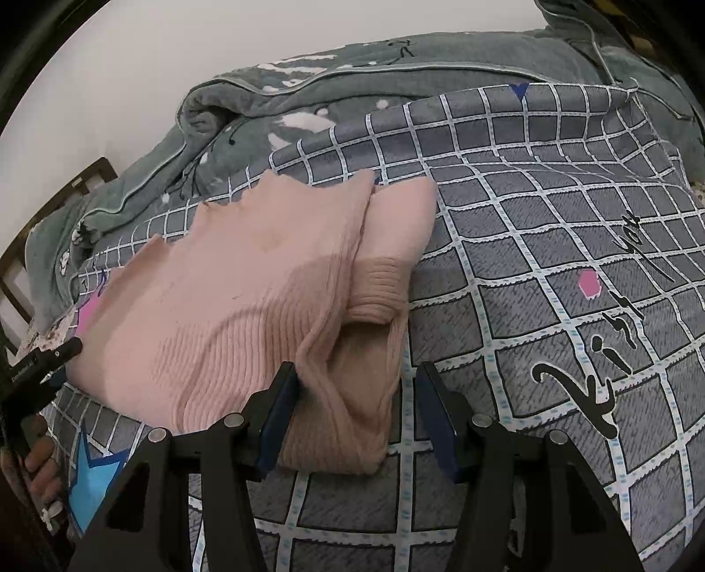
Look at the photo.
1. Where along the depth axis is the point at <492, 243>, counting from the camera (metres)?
0.149 metres from the camera.
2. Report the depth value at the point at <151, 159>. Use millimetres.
It's about 369 millimetres away.
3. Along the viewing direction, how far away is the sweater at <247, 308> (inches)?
It's 5.1 inches away.
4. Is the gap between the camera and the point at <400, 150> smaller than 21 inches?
yes
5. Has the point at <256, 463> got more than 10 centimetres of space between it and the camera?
no
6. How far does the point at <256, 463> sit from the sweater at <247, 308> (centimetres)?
approx 8.6 centimetres
